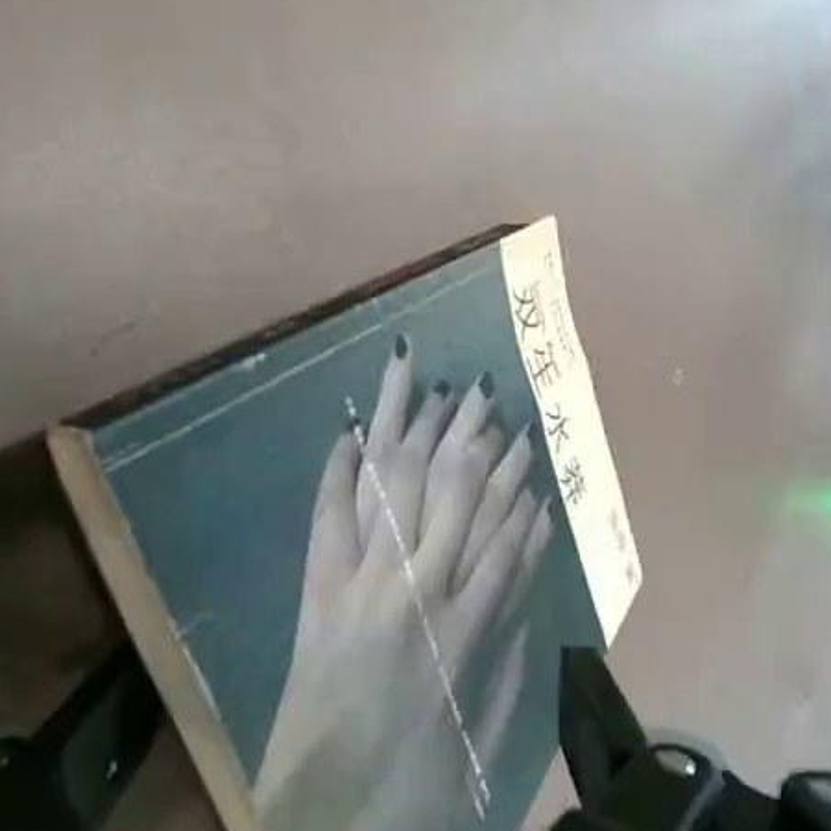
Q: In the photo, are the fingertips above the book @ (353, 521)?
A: No.
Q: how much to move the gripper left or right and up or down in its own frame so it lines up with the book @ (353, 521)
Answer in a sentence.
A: The alignment correction needed for the book @ (353, 521) in the gripper frame is 0.3cm to the left and 2.6cm up.
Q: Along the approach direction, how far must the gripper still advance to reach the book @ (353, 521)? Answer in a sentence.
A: Counting only the direction the gripper points, the book @ (353, 521) is ahead of the jaw tips by 1.6cm.
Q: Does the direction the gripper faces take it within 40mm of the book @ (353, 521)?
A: yes
